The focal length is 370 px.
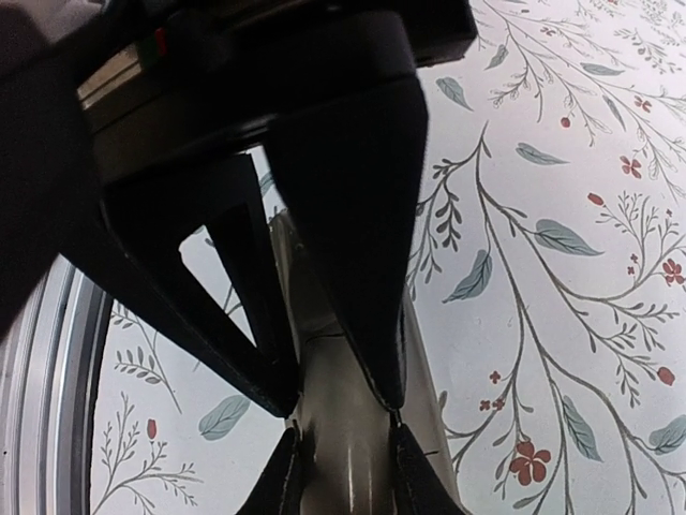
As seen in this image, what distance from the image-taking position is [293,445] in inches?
3.13

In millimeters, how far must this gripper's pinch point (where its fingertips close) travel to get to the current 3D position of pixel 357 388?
17

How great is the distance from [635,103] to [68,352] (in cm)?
35.2

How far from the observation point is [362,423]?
8.6 centimetres

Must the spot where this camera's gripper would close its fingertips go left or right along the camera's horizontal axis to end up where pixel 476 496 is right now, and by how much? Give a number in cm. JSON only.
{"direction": "right", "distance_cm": 4.3}

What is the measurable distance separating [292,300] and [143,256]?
61 millimetres

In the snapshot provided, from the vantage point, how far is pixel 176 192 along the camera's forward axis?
75 millimetres

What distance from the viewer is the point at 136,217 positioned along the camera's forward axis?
62 millimetres

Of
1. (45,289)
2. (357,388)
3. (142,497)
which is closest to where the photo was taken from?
(357,388)

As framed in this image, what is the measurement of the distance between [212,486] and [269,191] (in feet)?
0.437

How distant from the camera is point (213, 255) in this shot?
0.525 ft

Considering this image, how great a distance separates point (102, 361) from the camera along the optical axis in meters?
0.151

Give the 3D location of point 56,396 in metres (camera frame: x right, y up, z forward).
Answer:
(-0.152, -0.074, 0.141)

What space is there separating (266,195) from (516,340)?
4.98 inches

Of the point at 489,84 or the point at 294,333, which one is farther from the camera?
the point at 489,84

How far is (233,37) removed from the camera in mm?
41

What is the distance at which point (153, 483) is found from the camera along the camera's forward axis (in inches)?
4.59

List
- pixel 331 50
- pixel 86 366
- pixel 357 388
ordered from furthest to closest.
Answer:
1. pixel 86 366
2. pixel 357 388
3. pixel 331 50

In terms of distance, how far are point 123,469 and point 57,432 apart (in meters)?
0.052

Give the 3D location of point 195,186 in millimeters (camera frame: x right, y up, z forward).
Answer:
(-36, 17, 82)

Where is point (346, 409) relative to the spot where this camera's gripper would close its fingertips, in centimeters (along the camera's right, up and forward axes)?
(-0.1, 1.2, -0.4)

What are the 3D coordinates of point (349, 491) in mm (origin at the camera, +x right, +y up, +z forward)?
(1, -51, 67)

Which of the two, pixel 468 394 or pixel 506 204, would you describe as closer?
pixel 468 394

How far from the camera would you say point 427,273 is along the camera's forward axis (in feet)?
0.453

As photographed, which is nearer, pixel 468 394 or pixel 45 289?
pixel 468 394

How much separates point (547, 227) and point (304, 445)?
0.124m

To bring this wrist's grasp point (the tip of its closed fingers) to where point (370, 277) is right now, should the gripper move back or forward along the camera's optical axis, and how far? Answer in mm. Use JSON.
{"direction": "back", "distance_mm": 35}
